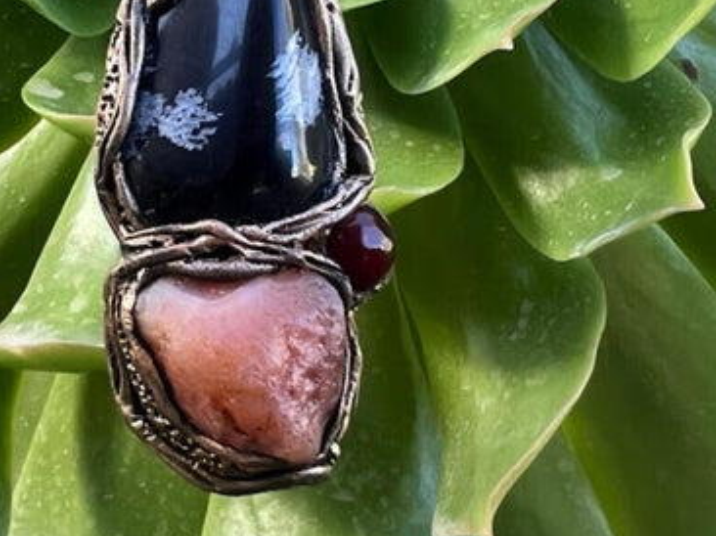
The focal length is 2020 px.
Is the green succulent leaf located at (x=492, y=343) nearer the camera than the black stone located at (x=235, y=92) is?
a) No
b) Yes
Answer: a) No
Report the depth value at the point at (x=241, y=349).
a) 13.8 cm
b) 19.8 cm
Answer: b) 19.8 cm
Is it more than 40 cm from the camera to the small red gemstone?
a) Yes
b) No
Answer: b) No
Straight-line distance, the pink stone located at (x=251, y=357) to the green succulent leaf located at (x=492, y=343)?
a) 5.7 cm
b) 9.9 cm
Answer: a) 5.7 cm
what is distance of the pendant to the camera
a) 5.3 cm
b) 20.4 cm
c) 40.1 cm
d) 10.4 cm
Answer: b) 20.4 cm
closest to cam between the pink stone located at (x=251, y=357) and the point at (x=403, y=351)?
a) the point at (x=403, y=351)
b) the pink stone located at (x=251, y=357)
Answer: b) the pink stone located at (x=251, y=357)
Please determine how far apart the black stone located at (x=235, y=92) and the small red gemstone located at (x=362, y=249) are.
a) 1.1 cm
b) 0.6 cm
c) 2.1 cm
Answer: c) 2.1 cm
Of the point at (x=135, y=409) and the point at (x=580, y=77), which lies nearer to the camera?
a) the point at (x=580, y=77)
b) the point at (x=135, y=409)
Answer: b) the point at (x=135, y=409)
